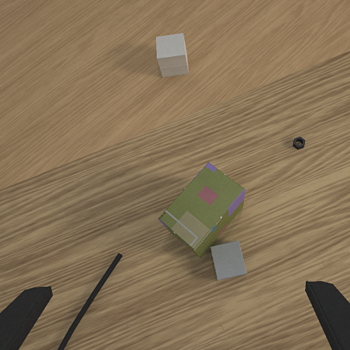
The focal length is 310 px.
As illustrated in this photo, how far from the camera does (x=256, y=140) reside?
385mm

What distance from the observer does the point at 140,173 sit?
39.4cm

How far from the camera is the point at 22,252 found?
1.255ft

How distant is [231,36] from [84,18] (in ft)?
0.777

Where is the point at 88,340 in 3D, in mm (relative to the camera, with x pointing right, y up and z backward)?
(-90, -172, -333)

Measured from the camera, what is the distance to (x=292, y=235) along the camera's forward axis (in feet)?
1.103

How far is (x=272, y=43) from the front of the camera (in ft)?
1.432

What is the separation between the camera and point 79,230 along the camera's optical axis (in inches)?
14.98

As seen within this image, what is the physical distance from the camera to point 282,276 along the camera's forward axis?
32.2cm

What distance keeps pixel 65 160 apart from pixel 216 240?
22.1 cm

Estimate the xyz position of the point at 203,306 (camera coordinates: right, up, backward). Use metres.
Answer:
(0.030, -0.137, -0.325)

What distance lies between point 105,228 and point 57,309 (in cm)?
9.8

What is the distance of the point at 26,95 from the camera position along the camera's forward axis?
1.550 feet

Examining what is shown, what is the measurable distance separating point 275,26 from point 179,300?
1.284ft

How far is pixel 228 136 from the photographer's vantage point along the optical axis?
15.48 inches

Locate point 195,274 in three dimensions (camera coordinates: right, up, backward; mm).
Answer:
(22, -108, -339)
